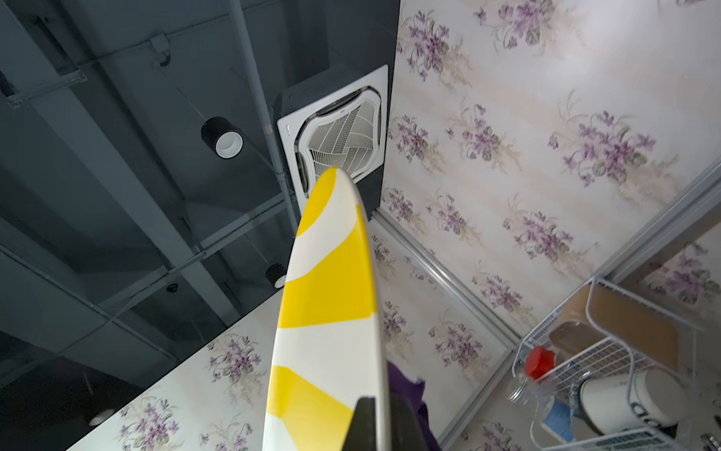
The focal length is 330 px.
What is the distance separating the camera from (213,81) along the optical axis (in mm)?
2532

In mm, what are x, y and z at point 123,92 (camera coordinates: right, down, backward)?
(-1508, -794, -2206)

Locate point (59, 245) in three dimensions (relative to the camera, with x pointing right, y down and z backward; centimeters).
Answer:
(-206.4, 12.9, -239.8)

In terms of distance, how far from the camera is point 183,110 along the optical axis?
249.9 centimetres

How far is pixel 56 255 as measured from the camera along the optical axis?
94.50 inches

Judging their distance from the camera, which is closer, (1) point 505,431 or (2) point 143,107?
(1) point 505,431

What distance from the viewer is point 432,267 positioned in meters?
0.974

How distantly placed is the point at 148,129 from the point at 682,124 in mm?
2813

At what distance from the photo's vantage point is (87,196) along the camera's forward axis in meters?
2.326

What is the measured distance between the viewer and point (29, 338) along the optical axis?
2175 millimetres

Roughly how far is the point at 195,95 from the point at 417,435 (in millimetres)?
2865

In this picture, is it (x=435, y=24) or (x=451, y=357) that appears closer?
(x=435, y=24)

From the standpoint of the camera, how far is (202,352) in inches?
33.88

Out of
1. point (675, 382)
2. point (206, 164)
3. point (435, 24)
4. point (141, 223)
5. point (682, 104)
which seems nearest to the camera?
point (682, 104)

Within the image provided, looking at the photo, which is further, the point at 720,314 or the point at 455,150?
the point at 455,150

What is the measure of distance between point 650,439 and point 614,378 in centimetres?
7.5

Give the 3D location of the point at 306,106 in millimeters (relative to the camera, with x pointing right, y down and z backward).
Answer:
(-350, -742, -2234)

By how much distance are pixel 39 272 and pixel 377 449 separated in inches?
106.07

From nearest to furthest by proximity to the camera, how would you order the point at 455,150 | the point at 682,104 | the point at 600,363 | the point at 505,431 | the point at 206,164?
the point at 682,104
the point at 600,363
the point at 455,150
the point at 505,431
the point at 206,164

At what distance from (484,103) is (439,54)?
0.125 metres

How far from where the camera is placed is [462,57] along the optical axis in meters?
0.595

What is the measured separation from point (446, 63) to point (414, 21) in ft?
0.334

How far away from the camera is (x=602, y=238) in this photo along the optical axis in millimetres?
549
